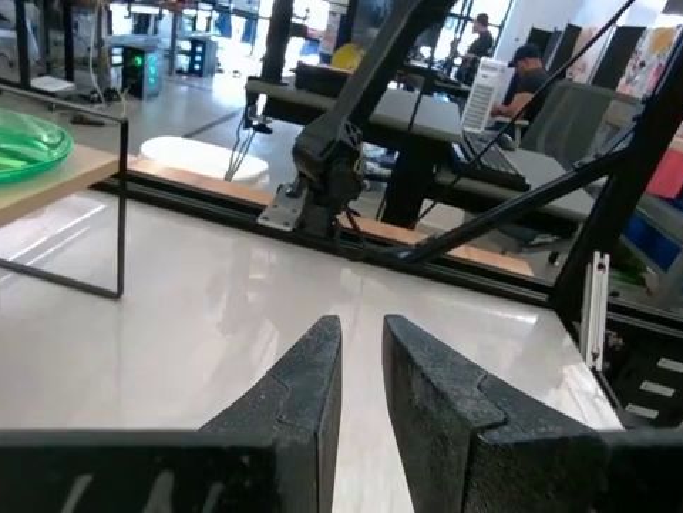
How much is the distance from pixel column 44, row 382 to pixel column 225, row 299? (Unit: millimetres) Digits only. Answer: 189
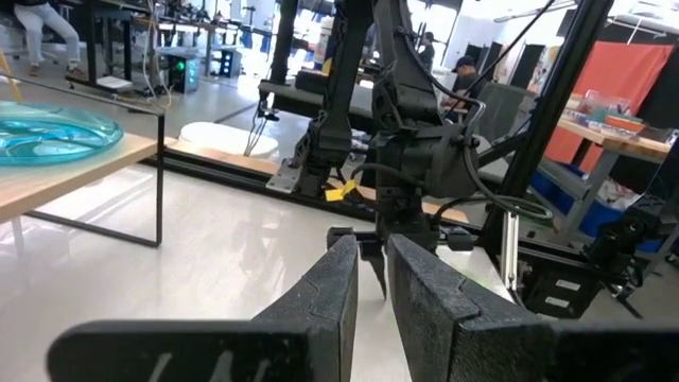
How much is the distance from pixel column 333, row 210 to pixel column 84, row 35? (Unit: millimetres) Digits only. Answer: 3915
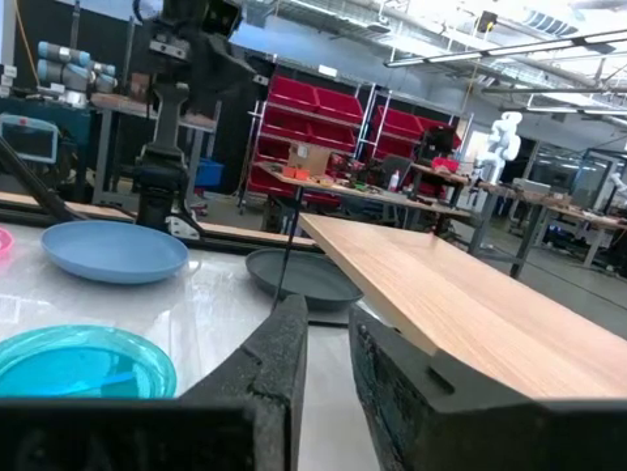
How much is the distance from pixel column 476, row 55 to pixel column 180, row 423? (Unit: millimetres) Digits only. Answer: 5013
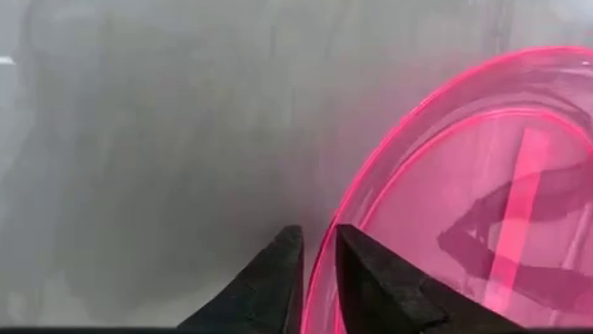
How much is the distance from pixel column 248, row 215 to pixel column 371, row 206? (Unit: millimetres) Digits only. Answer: 38
